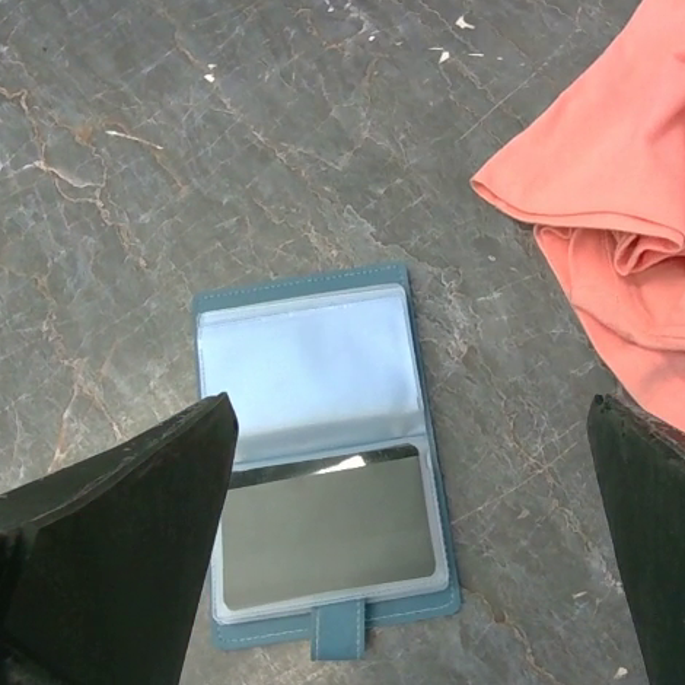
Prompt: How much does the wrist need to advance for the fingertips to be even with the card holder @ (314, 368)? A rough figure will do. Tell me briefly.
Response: Estimated 85 millimeters.

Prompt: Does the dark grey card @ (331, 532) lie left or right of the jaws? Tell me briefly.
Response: Should be left.

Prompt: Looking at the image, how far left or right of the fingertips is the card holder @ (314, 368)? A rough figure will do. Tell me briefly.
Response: Approximately 44 millimeters to the left.

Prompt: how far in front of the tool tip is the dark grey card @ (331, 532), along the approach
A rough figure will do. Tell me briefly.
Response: Something like 20 millimeters.

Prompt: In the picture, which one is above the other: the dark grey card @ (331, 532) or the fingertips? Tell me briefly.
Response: The fingertips appear above the dark grey card @ (331, 532) in the picture.

